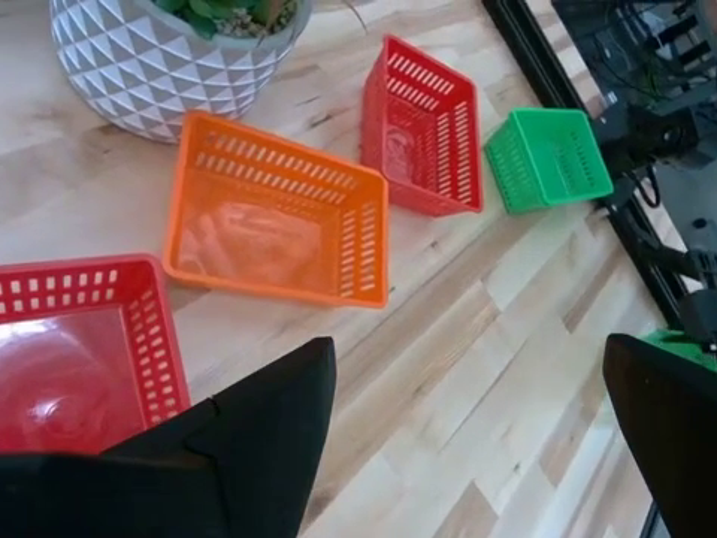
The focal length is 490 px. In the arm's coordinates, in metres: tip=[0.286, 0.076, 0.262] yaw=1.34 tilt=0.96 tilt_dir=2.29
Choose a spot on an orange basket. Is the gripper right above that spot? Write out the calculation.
Orange basket: at (280, 208)
Going straight down, the gripper lands at: (174, 428)
Gap right in the picture ≈ 0.049 m
Gap up in the picture ≈ 0.173 m
Picture right, in the arm's axes = (cos(yaw), sin(yaw)) = (cos(1.34), sin(1.34)) = (0.229, 0.973)
Picture up, in the arm's axes = (-sin(yaw), cos(yaw)) = (-0.973, 0.229)
Move = gap right * picture right + gap up * picture up = 0.049 * (0.229, 0.973) + 0.173 * (-0.973, 0.229) = (-0.157, 0.087) m
Goal = tip + move = (0.286, 0.076) + (-0.157, 0.087) = (0.129, 0.163) m
Length of the move = sqrt((-0.157)^2 + 0.087^2) = 0.179 m
Lined up (within 0.02 m)? 0.179 >= 0.02, so no
